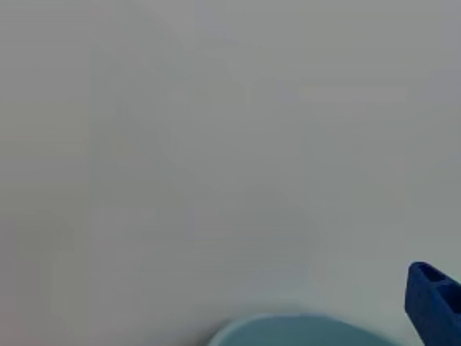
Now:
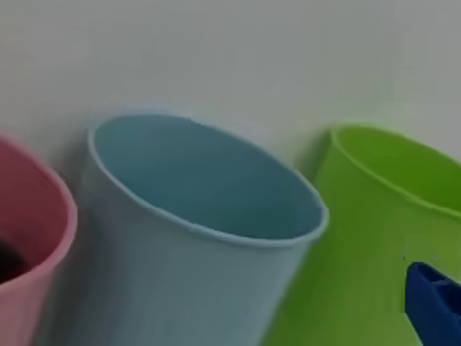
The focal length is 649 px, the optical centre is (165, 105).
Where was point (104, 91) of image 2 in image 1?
[213, 292]
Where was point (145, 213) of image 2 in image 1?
out of view
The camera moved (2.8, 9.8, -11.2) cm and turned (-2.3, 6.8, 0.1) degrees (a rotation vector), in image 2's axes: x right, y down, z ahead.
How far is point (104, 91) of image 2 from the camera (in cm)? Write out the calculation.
Match in image 1: (213, 292)
Lens distortion: small
Corrected for the turn = (213, 292) rotated by (2.3, -6.8, -0.1) degrees = (136, 264)
Parallax in y = 264 - 91 = 173 px
Pixels from centre = 264 - 105 = 159 px
Depth = (focal length * move down - pixels from centre * move ahead) / parallax = (649 * 9.8 - 159 * (-11.2)) / 173 = (6360.2 - (-1780.8)) / 173 = 8141 / 173 = 47.1 cm
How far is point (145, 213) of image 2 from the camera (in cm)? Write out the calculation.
Match in image 1: out of view, so can't triangulate
Estimated depth: about 36.2 cm
